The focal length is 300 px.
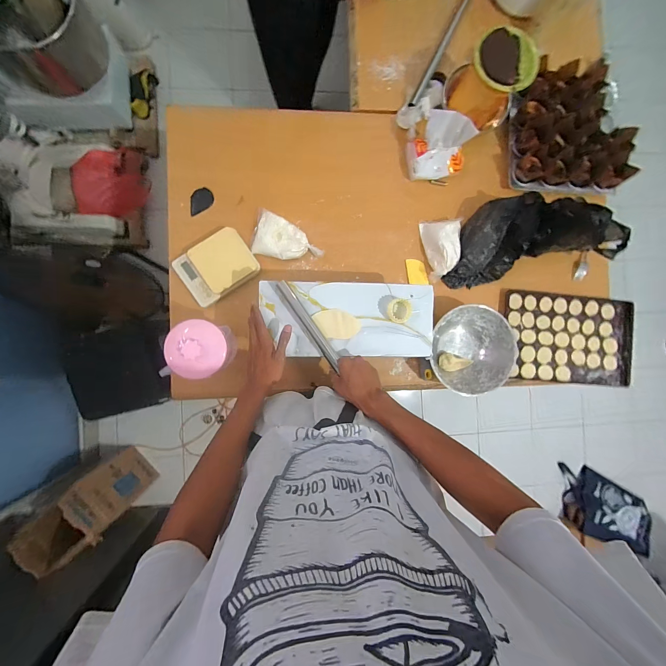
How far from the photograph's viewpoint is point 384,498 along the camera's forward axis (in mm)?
323

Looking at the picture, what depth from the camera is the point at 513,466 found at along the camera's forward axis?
1592 mm

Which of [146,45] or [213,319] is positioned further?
[146,45]

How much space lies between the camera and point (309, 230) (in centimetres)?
77.2

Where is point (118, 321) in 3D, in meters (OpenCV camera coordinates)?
(-0.825, -0.043, 1.136)

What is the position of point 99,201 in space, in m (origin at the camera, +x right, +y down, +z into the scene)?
(-1.013, -0.572, 1.284)

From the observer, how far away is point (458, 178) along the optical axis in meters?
0.778

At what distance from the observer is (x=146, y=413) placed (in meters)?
1.478

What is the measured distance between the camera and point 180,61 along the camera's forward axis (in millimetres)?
1532

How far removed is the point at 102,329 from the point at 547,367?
1479 mm

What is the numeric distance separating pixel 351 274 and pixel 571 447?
5.584 feet

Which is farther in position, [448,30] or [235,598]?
[448,30]

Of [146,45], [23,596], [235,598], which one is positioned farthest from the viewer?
[146,45]

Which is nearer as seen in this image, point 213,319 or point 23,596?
point 213,319

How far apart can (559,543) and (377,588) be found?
209mm

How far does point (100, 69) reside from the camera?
115.0 centimetres

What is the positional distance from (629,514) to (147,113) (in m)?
3.154

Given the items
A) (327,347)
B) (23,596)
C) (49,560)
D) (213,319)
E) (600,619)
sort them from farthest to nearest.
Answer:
(23,596) → (49,560) → (213,319) → (327,347) → (600,619)

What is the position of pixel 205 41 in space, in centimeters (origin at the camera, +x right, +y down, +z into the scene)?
(-65.4, -149.5, 151.6)

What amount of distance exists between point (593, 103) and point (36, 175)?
1980 millimetres

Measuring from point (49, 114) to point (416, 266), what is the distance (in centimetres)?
157.7

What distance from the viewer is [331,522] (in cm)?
30.0

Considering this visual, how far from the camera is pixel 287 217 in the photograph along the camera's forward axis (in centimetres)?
77.5
